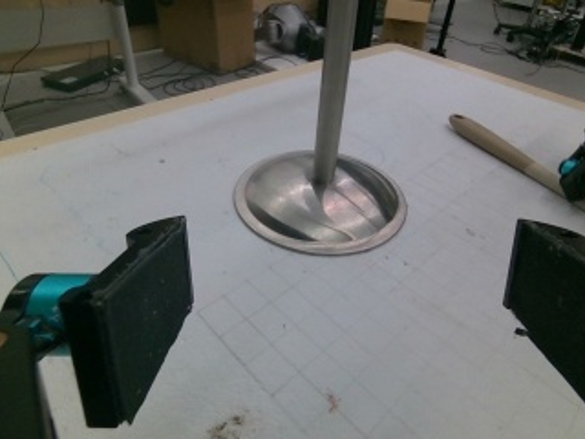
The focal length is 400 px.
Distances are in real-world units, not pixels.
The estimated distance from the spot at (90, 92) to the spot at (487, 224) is 207.3 cm.
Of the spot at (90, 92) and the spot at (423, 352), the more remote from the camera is the spot at (90, 92).
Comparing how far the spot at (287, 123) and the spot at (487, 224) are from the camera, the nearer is the spot at (487, 224).
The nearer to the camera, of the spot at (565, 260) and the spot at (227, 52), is the spot at (565, 260).
